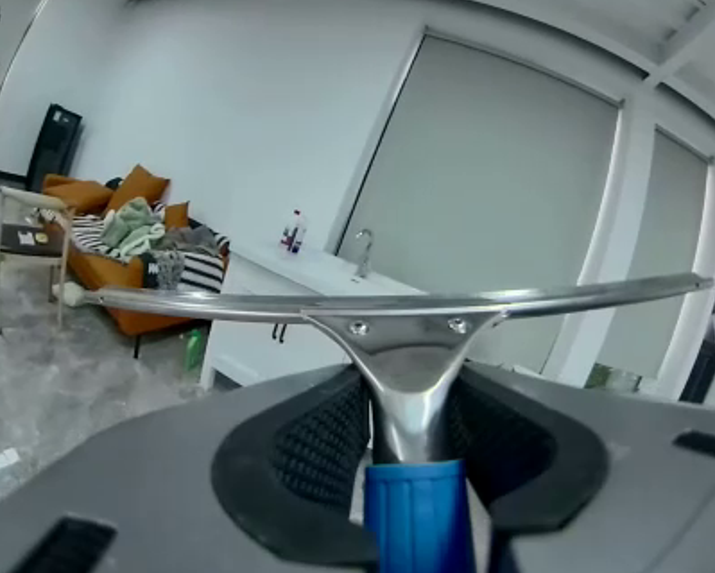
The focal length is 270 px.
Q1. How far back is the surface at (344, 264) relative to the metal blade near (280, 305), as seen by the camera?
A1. 4.7 ft.

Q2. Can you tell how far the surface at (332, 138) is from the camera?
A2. 4.9 ft.

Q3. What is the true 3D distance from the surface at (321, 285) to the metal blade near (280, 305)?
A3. 3.2 ft.

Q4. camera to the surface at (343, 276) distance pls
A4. 4.3 ft.

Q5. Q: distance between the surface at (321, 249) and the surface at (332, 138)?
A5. 2.3 ft.

